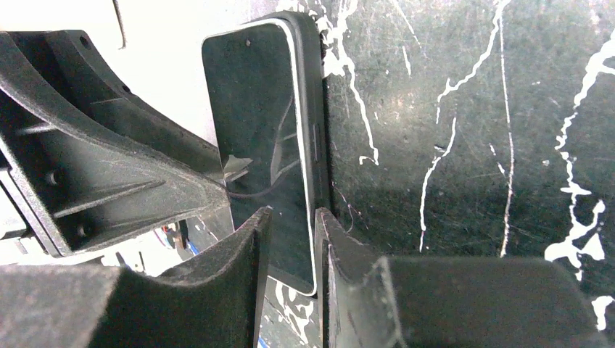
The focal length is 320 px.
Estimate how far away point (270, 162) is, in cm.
16.2
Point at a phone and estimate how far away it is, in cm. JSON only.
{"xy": [261, 57], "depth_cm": 14.1}
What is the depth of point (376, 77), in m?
0.12
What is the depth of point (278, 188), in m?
0.17
